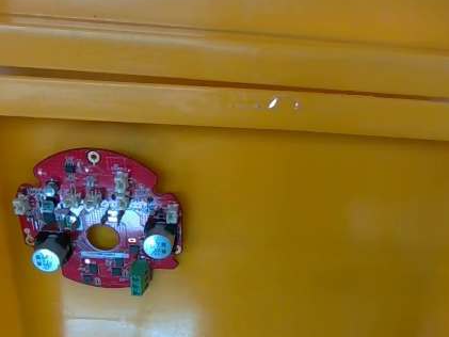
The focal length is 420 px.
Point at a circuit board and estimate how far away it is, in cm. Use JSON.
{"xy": [69, 195], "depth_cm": 22.6}
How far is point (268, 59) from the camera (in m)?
0.155
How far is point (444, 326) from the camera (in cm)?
28.0
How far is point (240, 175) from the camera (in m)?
0.236
